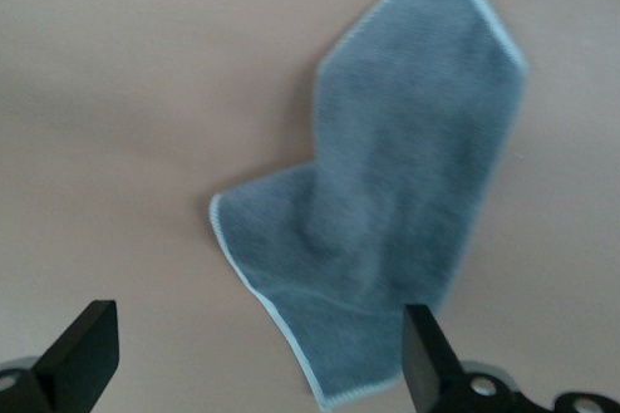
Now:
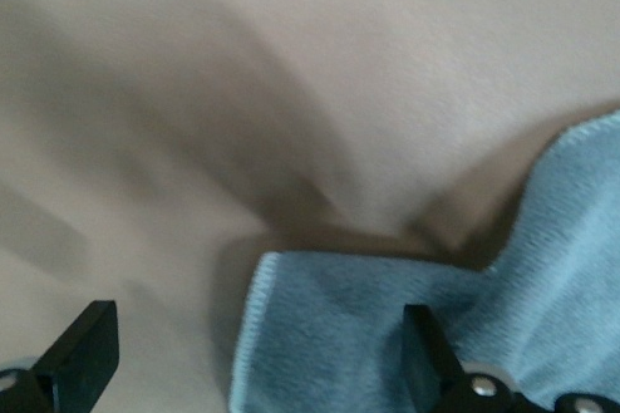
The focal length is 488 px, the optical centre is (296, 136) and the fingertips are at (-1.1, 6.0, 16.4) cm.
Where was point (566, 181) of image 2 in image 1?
[329, 106]
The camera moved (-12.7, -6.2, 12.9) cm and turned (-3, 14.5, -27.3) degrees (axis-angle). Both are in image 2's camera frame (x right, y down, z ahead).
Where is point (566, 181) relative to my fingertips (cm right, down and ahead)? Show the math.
In image 1: (329, 106)
Lens distortion: small
Without the rotation = (329, 106) rotated by (3, -14.5, 27.3) degrees = (225, 70)
Disparity in x = 225 - 566 = -341 px
Pixels from centre = 225 - 296 = -71 px
Depth = (focal length · move right - pixels from centre · move ahead) / disparity = (488 · (-12.7) - (-71) · 12.9) / (-341) = (-6197.6 - (-915.9)) / (-341) = -5281.7 / (-341) = 15.5 cm
Right of the camera = (x - centre x) · depth / focal length = (566 - 296) · 15.5 / 488 = 8.6 cm
Down from the camera = (y - centre y) · depth / focal length = (181 - 136) · 15.5 / 488 = 1.4 cm
From the fingertips = (right, down, depth) - fingertips = (8.6, 1.4, 15.5) - (-1.1, 6.0, 16.4) = (9.7, -4.6, -0.9) cm
Would the fingertips close on that exact spot? no
